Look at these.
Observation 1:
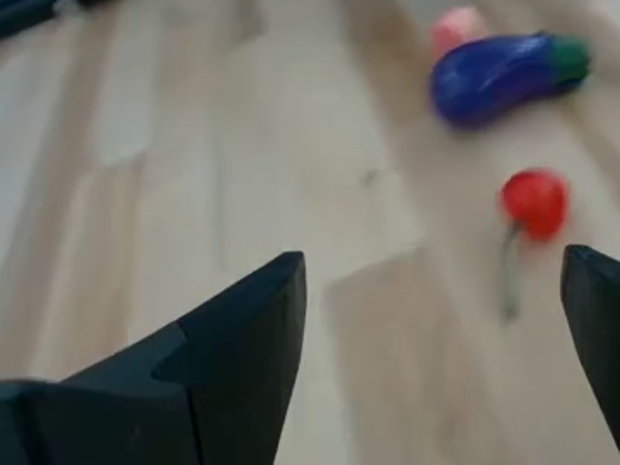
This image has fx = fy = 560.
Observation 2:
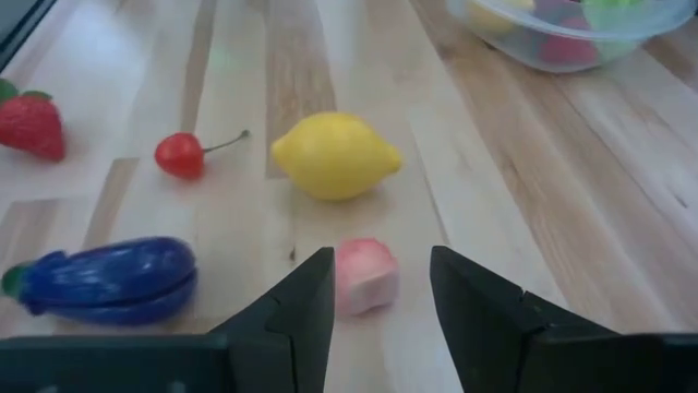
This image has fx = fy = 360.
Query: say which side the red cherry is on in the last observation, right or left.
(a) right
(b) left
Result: b
